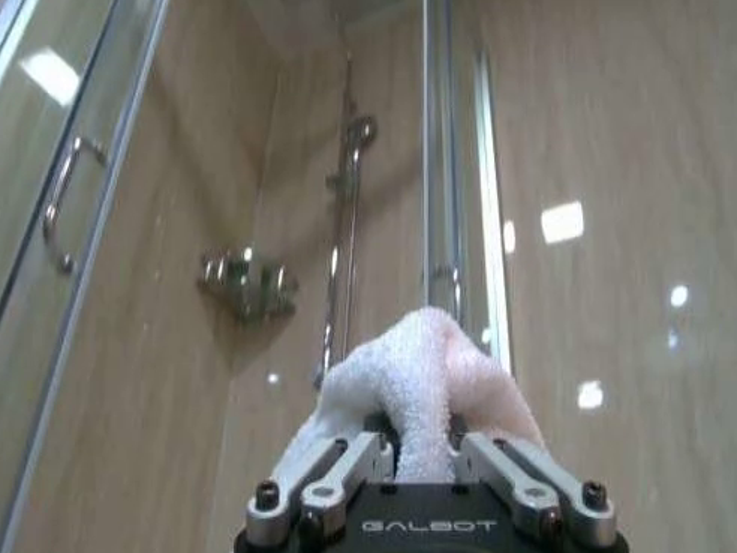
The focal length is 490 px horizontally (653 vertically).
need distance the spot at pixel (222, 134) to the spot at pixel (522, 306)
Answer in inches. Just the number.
43

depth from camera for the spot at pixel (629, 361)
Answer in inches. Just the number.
43

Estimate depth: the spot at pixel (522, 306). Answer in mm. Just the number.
1245

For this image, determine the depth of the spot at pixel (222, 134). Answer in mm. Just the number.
1676

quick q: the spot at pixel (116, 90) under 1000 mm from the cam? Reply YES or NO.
YES

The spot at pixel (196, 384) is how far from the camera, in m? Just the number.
1.42

